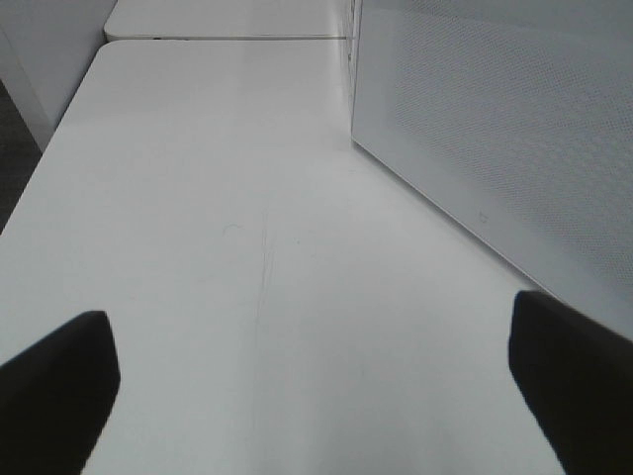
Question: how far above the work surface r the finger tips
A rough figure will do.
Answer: The drop is 25 centimeters.

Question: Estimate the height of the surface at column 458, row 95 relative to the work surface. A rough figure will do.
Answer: It's 13 centimeters up.

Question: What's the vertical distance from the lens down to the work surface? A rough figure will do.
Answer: It's 36 centimeters up.

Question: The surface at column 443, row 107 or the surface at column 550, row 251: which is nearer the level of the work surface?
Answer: It's the surface at column 550, row 251.

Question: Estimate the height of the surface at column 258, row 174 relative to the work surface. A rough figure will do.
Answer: Its height is 0 centimeters.

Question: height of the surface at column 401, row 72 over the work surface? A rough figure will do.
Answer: It's 12 centimeters up.

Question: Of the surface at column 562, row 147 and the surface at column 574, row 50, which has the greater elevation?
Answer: The surface at column 574, row 50 is higher.

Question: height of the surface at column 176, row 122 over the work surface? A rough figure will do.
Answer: Its height is 0 centimeters.

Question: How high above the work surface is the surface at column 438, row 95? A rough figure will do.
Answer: Its height is 12 centimeters.

